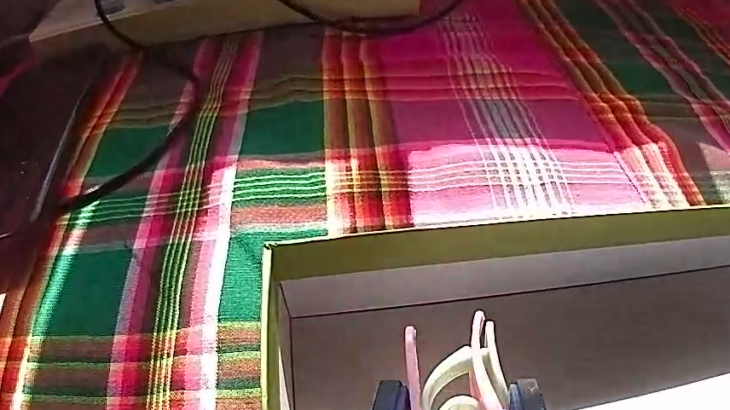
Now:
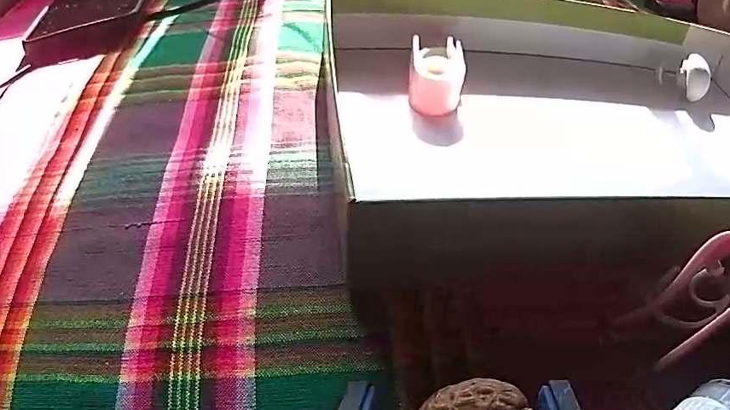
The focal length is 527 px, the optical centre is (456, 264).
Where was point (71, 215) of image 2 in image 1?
out of view
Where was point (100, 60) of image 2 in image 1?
[1, 307]
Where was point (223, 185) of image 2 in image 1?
out of view
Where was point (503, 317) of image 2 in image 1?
out of view
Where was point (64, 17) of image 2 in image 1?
out of view
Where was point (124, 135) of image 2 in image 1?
out of view
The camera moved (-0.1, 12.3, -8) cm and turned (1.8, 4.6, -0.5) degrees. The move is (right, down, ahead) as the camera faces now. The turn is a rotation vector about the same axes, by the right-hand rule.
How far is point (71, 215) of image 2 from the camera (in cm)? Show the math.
Same point in image 1: out of view, so can't triangulate
Estimated depth ≈ 14.9 cm
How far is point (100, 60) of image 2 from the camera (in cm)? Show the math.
Same point in image 1: (1, 307)
Lens distortion: too large to triangulate
Estimated depth ≈ 20.9 cm
